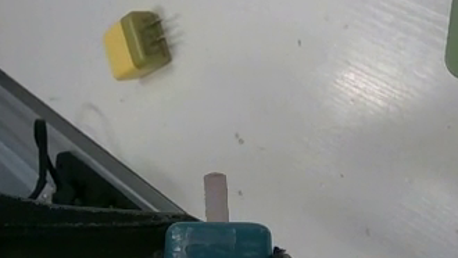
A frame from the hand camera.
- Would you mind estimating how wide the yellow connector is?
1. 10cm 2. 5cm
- 2
